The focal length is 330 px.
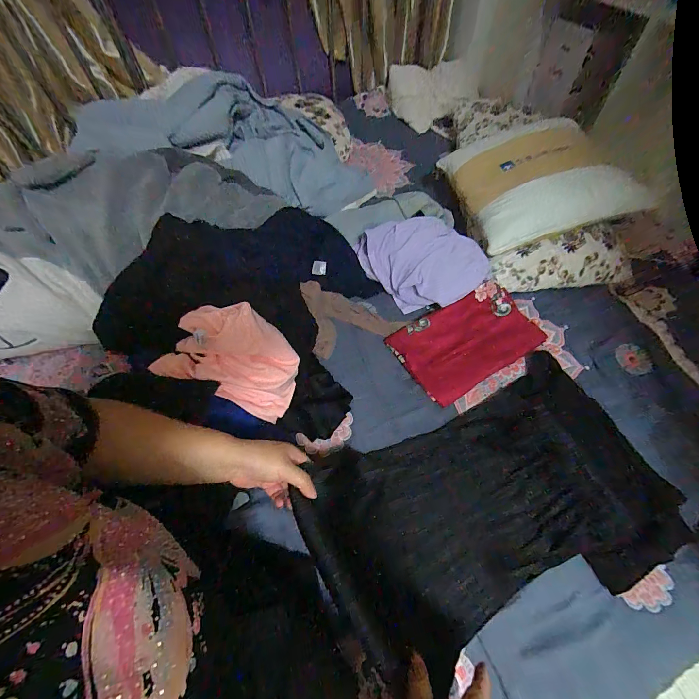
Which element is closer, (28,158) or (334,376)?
(334,376)

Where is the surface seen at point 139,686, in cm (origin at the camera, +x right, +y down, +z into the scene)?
(-12.2, 19.6, 19.3)

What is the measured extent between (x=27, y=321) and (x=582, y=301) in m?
1.115

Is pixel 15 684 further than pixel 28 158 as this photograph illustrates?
No

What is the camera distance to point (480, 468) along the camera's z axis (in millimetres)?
535

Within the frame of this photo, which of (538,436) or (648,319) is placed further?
(648,319)

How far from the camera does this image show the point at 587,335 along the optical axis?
0.699m

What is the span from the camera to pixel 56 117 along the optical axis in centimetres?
100.5

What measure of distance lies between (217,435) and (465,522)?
0.393 metres

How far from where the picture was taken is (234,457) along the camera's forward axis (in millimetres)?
442

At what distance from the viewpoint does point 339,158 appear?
1078 mm

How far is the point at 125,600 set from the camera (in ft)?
0.672

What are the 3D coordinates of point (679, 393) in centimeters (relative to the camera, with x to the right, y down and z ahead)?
(57.9, 7.8, 58.1)

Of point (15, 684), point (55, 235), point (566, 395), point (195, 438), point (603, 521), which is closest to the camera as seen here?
point (15, 684)

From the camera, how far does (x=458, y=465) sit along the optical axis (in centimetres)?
54.4

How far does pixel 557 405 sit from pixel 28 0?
1.516 m

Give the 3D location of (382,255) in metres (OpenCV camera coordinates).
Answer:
(0.074, -0.212, 0.746)

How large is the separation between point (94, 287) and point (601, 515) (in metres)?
0.949

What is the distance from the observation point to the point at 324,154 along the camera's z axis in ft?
3.395

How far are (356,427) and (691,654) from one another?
585 millimetres

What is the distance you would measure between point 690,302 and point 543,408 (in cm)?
43.2

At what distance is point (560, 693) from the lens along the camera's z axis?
450 mm

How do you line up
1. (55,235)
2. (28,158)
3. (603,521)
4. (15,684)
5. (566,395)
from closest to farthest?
1. (15,684)
2. (603,521)
3. (566,395)
4. (55,235)
5. (28,158)
